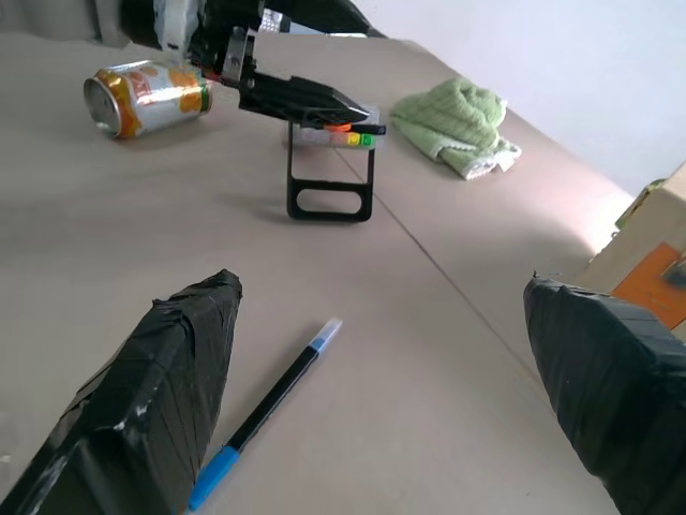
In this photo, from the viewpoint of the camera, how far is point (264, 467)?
226mm

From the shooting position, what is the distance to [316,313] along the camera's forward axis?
0.304 metres

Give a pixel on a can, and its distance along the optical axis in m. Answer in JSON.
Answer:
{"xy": [148, 93], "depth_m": 0.381}

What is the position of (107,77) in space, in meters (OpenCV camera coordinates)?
(-0.200, -0.156, 0.363)

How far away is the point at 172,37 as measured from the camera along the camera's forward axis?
0.824 feet

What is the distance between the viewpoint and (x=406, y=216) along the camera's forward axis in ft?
1.350

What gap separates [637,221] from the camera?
301 mm

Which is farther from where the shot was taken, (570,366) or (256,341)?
(256,341)

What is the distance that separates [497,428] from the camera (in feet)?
0.874

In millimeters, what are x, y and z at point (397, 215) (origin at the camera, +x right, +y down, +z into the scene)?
(58, -41, 410)

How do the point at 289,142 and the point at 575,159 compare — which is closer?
the point at 289,142

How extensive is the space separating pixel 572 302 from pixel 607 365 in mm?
15

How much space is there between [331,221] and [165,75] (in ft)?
0.688

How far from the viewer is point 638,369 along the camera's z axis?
64 millimetres

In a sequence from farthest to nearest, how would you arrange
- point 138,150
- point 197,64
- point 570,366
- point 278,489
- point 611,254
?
point 138,150
point 611,254
point 197,64
point 278,489
point 570,366

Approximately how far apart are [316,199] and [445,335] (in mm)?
168

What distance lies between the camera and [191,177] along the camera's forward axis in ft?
1.248

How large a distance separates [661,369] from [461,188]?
1.423 feet
